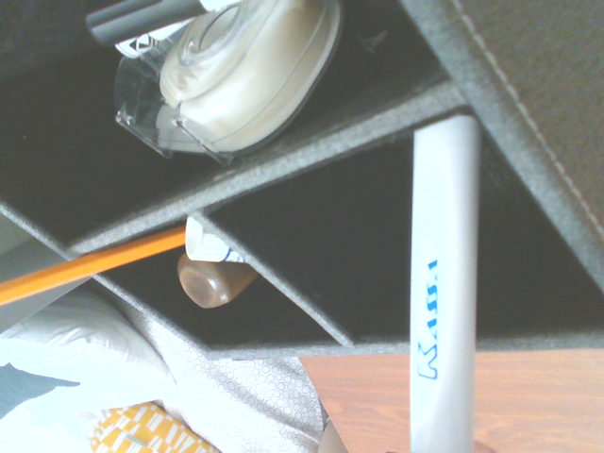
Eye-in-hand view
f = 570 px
How far apart are the spot at pixel (439, 45) and the spot at pixel (536, 355) in real space, point to point?
Options: 39.2 cm | 18.3 cm | 8.5 cm | 84.2 cm
18.3 cm
What's the depth to the spot at pixel (536, 355)?
Options: 35.4 cm | 23.7 cm | 52.7 cm
23.7 cm
Guess how far the spot at pixel (402, 396) is from the lens.
Options: 30.3 cm | 14.2 cm
30.3 cm
